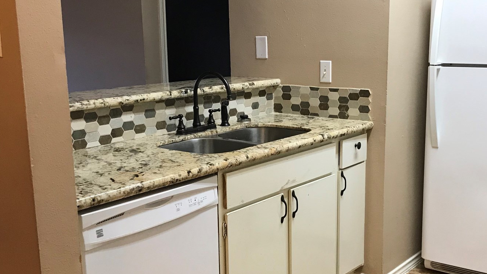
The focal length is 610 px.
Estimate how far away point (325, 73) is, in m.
3.248
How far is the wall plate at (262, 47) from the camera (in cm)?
347.3
